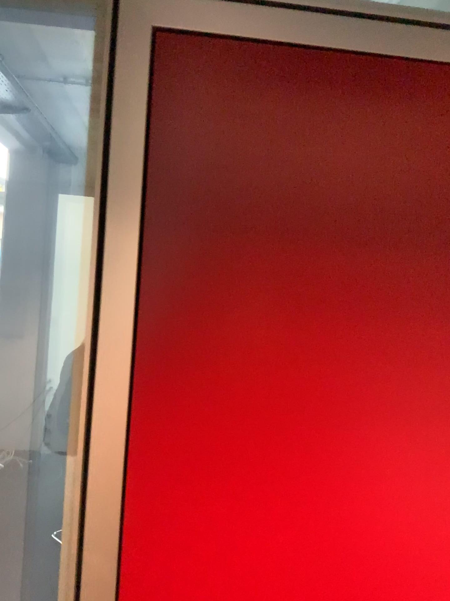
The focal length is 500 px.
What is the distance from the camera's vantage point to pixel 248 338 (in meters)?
0.74

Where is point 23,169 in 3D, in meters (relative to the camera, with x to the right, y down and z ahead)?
(-0.91, -0.56, 2.25)

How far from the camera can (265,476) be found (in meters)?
0.74

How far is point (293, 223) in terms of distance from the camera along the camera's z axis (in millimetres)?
742

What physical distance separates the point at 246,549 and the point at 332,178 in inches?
22.4

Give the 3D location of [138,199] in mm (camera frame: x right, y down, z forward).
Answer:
(-124, -136, 720)

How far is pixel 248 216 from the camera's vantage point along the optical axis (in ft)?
2.41

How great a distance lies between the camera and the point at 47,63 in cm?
297

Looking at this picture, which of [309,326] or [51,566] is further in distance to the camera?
[51,566]

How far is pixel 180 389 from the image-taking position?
2.40 ft

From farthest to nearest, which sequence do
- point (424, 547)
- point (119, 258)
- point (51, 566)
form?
point (51, 566) > point (424, 547) > point (119, 258)

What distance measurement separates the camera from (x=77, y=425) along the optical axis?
0.72 meters

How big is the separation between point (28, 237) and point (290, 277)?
1838mm

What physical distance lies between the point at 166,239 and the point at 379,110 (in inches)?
14.8

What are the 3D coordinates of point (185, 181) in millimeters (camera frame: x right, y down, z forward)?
(-57, -165, 727)

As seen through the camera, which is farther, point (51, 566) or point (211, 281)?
point (51, 566)

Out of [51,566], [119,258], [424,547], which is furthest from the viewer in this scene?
[51,566]

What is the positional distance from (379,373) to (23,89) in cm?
340

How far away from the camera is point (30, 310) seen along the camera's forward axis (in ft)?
7.44

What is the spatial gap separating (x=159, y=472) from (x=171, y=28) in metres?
0.64

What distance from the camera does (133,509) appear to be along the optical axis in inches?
28.6

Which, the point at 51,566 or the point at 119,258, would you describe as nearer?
the point at 119,258

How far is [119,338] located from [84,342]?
50mm
